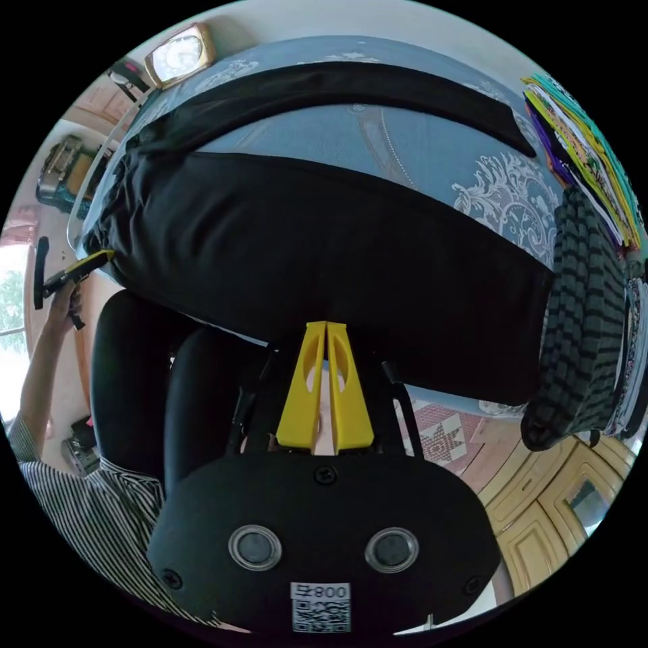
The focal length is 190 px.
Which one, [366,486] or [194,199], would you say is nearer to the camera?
[366,486]

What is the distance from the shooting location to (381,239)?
0.559ft

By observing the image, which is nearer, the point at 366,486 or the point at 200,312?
the point at 366,486

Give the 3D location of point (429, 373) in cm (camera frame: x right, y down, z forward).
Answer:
(10.4, 4.4, 17.2)

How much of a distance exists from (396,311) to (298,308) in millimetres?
96

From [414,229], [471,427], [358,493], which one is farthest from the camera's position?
[471,427]

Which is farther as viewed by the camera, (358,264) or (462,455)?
(462,455)

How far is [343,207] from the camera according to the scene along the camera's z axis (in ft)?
0.566

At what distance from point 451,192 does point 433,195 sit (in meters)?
0.028

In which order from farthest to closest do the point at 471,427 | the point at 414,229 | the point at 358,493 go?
the point at 471,427
the point at 414,229
the point at 358,493

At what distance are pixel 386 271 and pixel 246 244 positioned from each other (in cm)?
15.5

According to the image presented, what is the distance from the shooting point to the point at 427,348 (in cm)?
17.1

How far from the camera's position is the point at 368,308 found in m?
0.177

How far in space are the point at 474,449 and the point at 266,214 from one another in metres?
1.258

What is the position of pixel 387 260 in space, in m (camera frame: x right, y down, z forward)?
(0.059, -0.067, 0.171)

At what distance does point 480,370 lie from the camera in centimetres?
16.3

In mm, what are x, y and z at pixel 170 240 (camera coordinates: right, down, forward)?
(-230, -131, 204)

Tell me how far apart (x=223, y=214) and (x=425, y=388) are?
310mm

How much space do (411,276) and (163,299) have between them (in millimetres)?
322

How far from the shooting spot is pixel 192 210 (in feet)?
0.645

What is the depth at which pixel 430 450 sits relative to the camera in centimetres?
73.8

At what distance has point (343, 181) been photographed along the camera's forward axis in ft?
0.558

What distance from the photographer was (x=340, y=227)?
17.5 cm
